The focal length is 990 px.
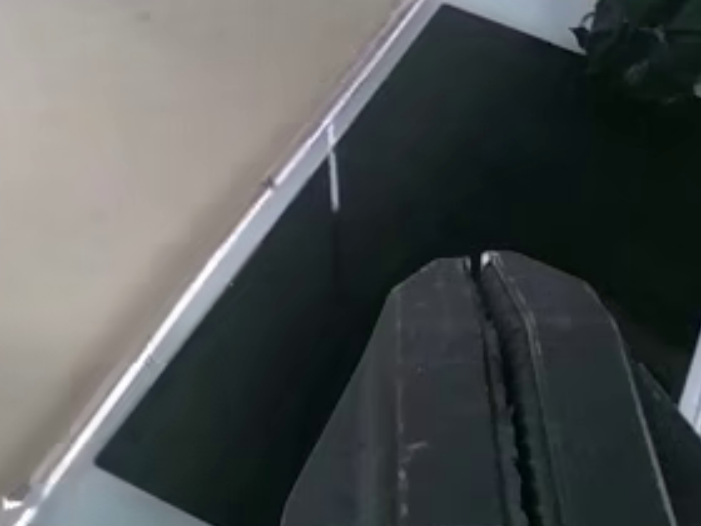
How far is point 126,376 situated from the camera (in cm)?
10.9

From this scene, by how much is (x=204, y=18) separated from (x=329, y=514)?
0.101 metres

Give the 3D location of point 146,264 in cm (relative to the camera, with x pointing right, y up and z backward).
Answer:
(-2.4, 0.0, -12.0)

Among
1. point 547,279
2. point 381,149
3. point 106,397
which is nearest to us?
point 547,279

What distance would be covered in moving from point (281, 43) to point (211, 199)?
3.3 cm

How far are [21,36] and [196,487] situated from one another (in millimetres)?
73

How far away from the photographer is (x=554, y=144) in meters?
0.139

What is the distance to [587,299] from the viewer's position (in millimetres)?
79

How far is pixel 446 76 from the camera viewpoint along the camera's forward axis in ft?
0.479

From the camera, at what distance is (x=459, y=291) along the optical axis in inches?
3.44

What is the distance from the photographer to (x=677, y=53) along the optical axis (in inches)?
5.32

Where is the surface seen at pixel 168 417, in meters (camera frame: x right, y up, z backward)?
(-0.019, -0.016, -0.106)

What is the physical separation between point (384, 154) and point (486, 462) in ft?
0.251

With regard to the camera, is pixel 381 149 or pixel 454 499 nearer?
pixel 454 499

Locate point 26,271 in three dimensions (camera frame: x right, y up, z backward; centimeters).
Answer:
(-3.8, -0.1, -11.6)

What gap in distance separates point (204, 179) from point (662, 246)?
6.2cm

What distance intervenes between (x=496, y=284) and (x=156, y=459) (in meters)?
0.041

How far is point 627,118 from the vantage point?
0.476 ft

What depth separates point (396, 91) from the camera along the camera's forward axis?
0.470 feet

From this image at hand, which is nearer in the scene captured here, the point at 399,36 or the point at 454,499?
the point at 454,499

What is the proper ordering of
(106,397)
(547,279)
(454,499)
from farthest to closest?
(106,397) > (547,279) > (454,499)

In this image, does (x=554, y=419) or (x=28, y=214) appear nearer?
(x=554, y=419)

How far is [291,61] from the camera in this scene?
0.146 meters
